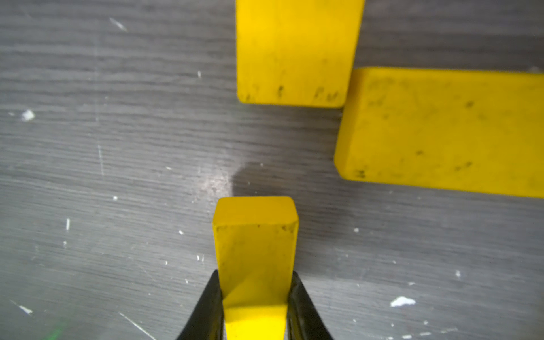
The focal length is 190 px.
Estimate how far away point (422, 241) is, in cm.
8.0
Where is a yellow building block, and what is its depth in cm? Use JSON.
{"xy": [242, 213], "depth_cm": 7.0}
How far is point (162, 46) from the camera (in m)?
0.064
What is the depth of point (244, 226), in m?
0.067
